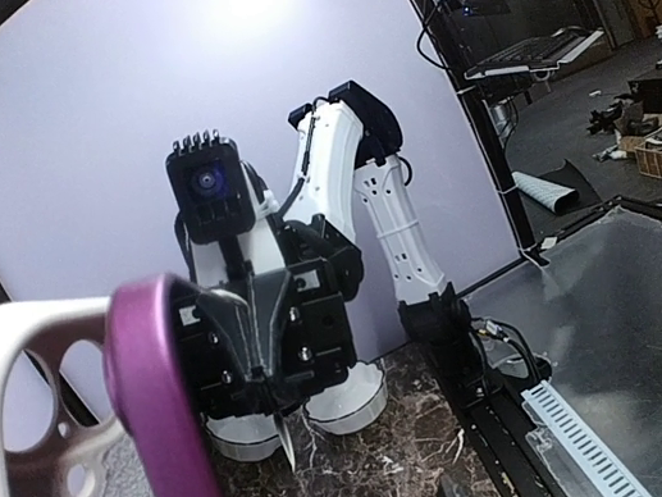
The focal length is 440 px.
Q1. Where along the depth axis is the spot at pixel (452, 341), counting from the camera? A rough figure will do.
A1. 59 centimeters or so.

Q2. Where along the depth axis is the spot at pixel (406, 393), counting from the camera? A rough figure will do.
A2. It's roughly 65 centimeters from the lens.

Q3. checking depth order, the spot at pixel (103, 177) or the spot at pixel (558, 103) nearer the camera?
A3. I'd say the spot at pixel (103, 177).

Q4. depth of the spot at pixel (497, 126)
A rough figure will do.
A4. About 75 centimeters from the camera.

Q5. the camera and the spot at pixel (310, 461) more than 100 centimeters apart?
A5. no

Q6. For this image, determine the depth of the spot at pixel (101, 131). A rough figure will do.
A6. Maybe 72 centimeters.

